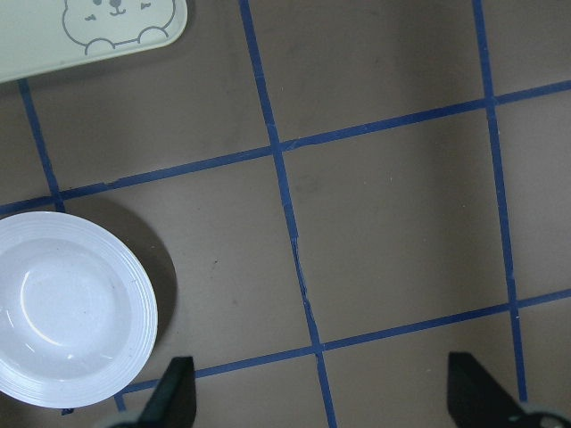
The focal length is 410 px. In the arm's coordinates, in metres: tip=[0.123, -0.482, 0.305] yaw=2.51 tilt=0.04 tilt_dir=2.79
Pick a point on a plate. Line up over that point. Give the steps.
Plate: pixel (78, 305)
Spot straight below the gripper: (288, 237)
Error right in the image: about -0.239 m
Error up in the image: about -0.071 m
Image right, in the arm's axes = (cos(yaw), sin(yaw)) = (cos(2.51), sin(2.51)) = (-0.807, 0.590)
Image up, in the arm's axes = (-sin(yaw), cos(yaw)) = (-0.590, -0.807)
Move = error right * image right + error up * image up = -0.239 * (-0.807, 0.590) + (-0.071) * (-0.590, -0.807) = (0.235, -0.084) m
Target = tip + move = (0.123, -0.482) + (0.235, -0.084) = (0.358, -0.566) m
Length of the move = sqrt(0.235^2 + (-0.084)^2) = 0.250 m
Lined up before moving (within 0.02 m)? 0.250 >= 0.02, so no
